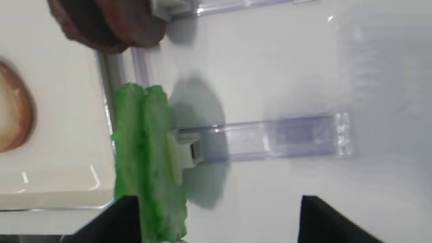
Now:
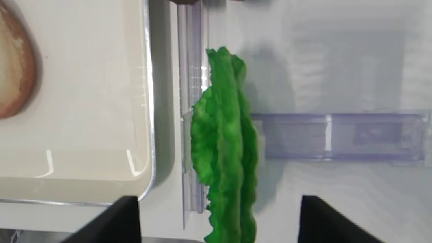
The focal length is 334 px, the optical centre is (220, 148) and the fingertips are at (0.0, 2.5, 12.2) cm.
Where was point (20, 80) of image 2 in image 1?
[19, 119]
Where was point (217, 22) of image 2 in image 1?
[157, 61]
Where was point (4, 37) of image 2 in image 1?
[5, 89]
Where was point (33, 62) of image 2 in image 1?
[28, 105]
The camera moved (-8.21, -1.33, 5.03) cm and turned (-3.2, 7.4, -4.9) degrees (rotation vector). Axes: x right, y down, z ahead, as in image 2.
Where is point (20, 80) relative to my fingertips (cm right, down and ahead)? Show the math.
Same point in image 1: (19, 119)
Lens distortion: small
Without the rotation = (19, 119) rotated by (3.2, -7.4, 4.9) degrees = (-43, 76)
Shift in x = -43 - 20 = -63 px
Pixels from centre = -43 - 220 = -263 px
Depth = (focal length × move right - pixels from centre × move ahead) / shift = (334 × (-8.21) - (-263) × 5.03) / (-63) = (-2742.14 - (-1322.89)) / (-63) = -1419.25 / (-63) = 22.5 cm
Right of the camera ≈ -13.3 cm
Down from the camera ≈ -4.5 cm
From the fingertips = (right, down, depth) - fingertips = (-13.3, -4.5, 22.5) - (0.0, 2.5, 12.2) = (-13.3, -7.0, 10.3) cm
Would the fingertips close on that exact spot? no
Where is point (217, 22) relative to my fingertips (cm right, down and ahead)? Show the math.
Same point in image 1: (157, 61)
Lens distortion: small
Without the rotation = (157, 61) rotated by (3.2, -7.4, 4.9) degrees = (118, 30)
Shift in x = 118 - 217 = -99 px
Pixels from centre = 118 - 220 = -102 px
Depth = (focal length × move right - pixels from centre × move ahead) / shift = (334 × (-8.21) - (-102) × 5.03) / (-99) = (-2742.14 - (-513.06)) / (-99) = -2229.08 / (-99) = 22.5 cm
Right of the camera = (x - centre x) × depth / focal length = (217 - 220) × 22.5 / 334 = -0.2 cm
Down from the camera = (y - centre y) × depth / focal length = (22 - 148) × 22.5 / 334 = -8.5 cm
From the fingertips = (right, down, depth) - fingertips = (-0.2, -8.5, 22.5) - (0.0, 2.5, 12.2) = (-0.2, -11.0, 10.3) cm
Would the fingertips close on that exact spot? no
